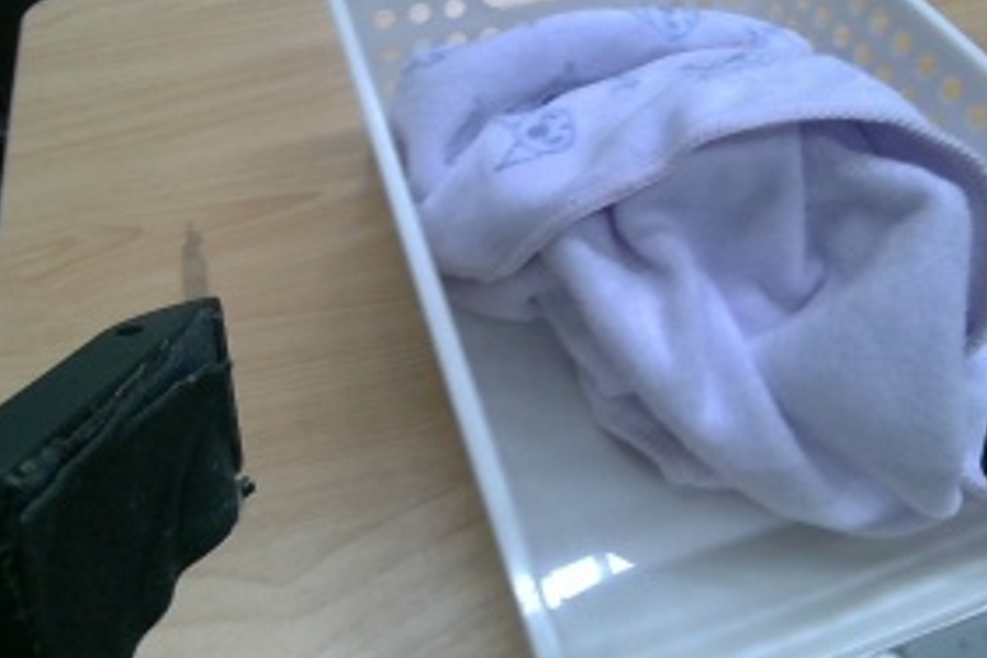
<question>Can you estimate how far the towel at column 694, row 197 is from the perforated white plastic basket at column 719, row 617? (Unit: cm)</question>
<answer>about 12.3 cm</answer>
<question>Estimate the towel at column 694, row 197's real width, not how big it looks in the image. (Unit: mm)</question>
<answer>about 170 mm</answer>
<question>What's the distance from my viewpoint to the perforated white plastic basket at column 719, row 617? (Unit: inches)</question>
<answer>about 8.8 in</answer>
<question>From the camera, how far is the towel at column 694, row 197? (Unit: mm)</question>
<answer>about 206 mm</answer>
